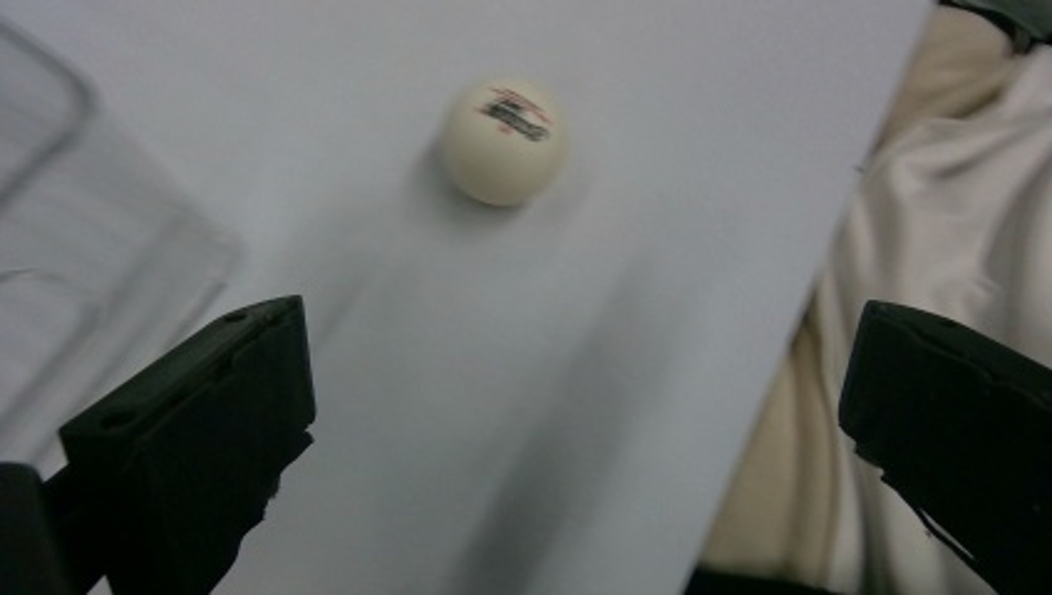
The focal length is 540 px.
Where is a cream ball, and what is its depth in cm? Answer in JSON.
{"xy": [502, 142], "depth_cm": 15.6}
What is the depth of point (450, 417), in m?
0.17
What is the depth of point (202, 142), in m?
0.18
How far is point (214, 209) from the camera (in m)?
0.18
